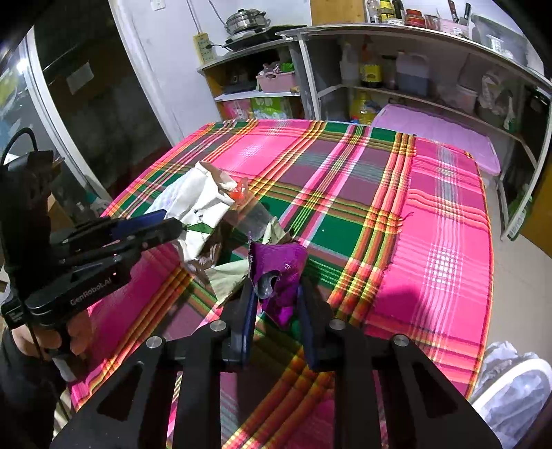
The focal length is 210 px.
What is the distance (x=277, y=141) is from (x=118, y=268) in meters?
0.284

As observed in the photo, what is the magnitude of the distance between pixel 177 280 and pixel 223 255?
5.3 cm

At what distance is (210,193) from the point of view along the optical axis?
159 mm

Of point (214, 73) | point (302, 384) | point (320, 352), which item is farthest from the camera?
point (214, 73)

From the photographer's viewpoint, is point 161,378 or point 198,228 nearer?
point 161,378

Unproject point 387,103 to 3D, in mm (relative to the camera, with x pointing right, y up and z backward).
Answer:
(585, 664, -836)

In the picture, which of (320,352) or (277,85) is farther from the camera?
(277,85)

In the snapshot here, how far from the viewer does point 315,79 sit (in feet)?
2.455

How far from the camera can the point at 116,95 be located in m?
1.803

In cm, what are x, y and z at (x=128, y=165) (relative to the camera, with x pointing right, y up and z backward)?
(-198.1, 89.8, -227.9)

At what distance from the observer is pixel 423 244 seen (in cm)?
14.5

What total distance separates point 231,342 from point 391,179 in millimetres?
217

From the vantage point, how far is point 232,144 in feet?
1.149

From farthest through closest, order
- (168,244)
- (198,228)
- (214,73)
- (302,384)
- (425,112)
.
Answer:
(214,73) → (425,112) → (168,244) → (198,228) → (302,384)

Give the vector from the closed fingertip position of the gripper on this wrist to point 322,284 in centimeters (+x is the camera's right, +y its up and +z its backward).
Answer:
(3.4, -0.2, -2.1)

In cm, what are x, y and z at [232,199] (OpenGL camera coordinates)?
(-3.2, 2.4, -15.7)

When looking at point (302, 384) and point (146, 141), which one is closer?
point (302, 384)

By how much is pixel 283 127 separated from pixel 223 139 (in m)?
0.123

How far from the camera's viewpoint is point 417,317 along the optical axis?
113 mm

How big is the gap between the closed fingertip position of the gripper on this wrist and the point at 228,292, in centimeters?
4.7

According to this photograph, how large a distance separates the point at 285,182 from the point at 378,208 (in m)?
0.108

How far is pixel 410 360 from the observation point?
0.174ft

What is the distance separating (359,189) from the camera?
20.3cm

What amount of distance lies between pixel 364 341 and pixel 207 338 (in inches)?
2.28

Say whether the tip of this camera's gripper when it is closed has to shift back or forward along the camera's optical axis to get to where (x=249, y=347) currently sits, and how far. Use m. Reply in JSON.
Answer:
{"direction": "back", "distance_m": 0.055}

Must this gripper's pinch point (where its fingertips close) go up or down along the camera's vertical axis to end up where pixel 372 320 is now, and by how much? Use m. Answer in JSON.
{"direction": "down", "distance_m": 0.022}

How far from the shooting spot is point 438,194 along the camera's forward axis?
0.561ft
